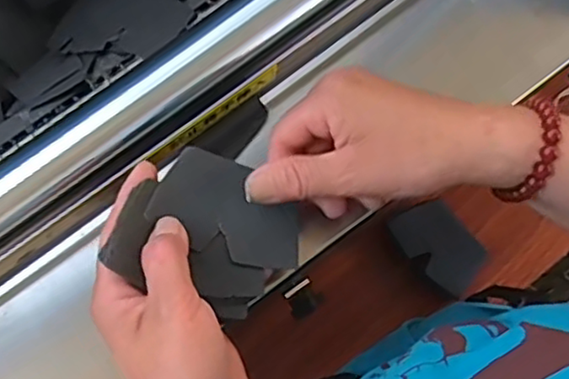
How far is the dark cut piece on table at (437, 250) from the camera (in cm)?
56.6
